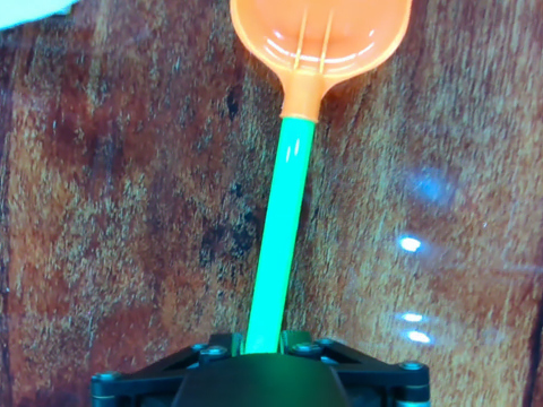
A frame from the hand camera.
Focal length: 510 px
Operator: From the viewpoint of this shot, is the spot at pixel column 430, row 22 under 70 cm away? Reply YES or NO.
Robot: YES
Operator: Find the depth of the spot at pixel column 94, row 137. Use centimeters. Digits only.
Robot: 32.9
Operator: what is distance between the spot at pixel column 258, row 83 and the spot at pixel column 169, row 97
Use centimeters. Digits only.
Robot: 5.8
